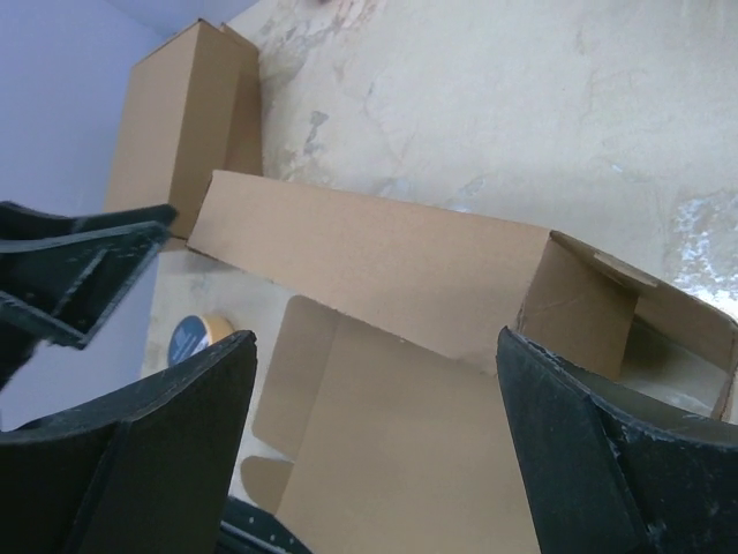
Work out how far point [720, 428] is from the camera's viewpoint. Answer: 7 cm.
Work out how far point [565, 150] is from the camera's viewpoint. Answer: 35 cm.
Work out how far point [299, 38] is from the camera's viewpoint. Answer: 61 cm.
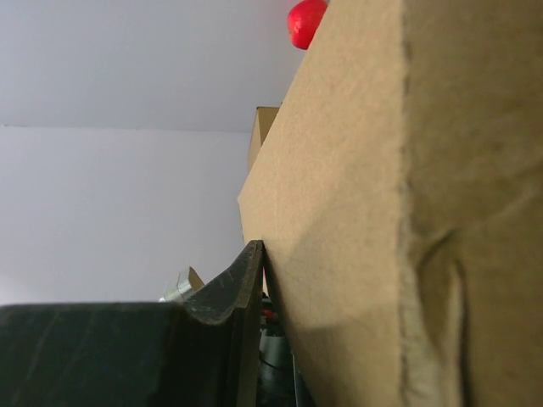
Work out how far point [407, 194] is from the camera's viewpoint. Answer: 5 cm.
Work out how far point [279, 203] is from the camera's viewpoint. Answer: 12 cm.
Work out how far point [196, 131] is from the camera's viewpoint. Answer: 88 cm.
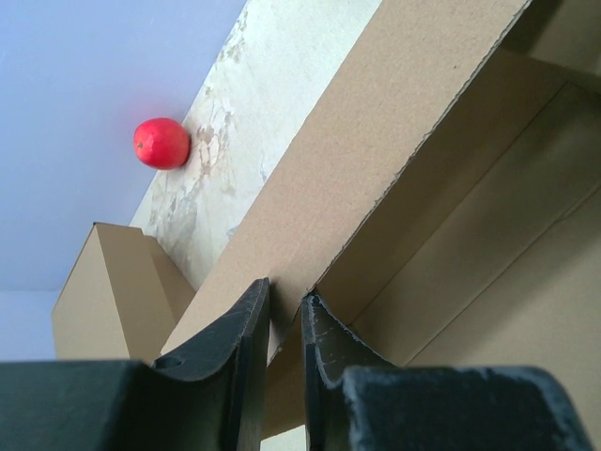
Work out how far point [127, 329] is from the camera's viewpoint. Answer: 37 cm.
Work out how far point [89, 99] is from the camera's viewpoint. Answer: 50 cm.
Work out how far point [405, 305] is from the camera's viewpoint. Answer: 30 cm.
